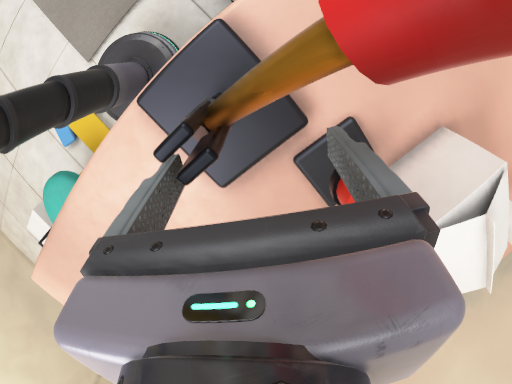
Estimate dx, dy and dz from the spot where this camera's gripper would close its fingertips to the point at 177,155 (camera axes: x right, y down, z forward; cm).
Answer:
(-5.7, 0.1, -0.4)

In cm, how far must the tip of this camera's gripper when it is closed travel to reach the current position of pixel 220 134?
3.1

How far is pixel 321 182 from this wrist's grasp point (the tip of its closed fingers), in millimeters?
173

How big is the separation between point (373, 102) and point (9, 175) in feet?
8.162

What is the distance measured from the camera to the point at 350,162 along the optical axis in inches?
5.01

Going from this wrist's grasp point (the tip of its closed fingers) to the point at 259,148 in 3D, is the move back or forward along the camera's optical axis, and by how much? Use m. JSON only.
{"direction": "forward", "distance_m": 0.103}

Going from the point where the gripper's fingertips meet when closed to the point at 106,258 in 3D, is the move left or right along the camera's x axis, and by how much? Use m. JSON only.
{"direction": "left", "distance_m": 0.049}

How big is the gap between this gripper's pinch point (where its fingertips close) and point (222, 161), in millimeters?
118

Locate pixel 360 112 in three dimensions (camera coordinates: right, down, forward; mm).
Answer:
(135, -102, 291)

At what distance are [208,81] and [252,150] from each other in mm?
94

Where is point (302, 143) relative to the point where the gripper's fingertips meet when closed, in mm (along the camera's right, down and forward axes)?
(62, -34, 131)

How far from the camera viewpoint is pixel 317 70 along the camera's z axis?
86 millimetres

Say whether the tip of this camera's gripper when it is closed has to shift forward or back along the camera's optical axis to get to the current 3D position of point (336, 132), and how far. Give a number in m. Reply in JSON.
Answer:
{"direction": "back", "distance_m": 0.026}

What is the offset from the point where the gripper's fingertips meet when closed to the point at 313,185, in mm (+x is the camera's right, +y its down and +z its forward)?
(80, 19, 152)

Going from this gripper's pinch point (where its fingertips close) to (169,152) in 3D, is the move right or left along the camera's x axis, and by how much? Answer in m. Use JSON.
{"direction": "left", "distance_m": 0.048}

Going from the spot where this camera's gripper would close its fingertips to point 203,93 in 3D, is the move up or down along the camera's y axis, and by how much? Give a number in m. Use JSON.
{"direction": "up", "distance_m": 0.079}

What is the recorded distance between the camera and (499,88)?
0.250 metres

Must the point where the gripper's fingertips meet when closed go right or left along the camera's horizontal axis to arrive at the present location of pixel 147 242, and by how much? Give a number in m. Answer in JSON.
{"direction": "left", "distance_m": 0.034}

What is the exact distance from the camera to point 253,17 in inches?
9.33

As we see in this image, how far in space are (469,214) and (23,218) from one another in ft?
9.078
